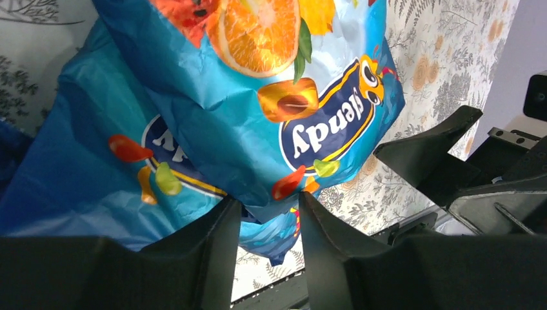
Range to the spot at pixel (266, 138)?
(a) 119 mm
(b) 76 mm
(a)
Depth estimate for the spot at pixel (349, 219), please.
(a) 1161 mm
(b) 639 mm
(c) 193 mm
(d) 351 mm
(d)
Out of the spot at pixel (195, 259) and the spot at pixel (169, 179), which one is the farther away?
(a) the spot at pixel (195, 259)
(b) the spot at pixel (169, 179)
(b)
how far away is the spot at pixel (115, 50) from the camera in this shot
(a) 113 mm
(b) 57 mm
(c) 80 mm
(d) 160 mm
(a)
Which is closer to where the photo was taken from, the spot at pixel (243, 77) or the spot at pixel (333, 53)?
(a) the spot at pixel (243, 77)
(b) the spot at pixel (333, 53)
(a)
